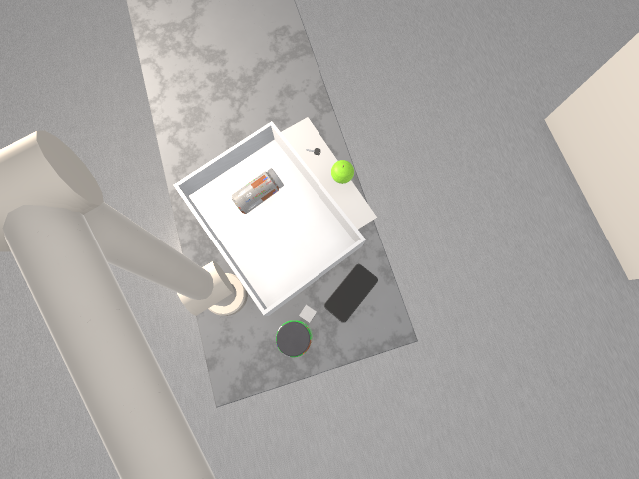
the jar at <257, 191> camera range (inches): 34
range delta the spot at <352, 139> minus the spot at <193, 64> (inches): 26
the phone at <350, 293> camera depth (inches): 34
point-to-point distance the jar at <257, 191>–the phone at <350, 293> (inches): 14
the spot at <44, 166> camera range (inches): 11
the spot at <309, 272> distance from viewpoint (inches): 35
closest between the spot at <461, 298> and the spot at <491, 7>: spot at <461, 298>
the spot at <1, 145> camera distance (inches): 67
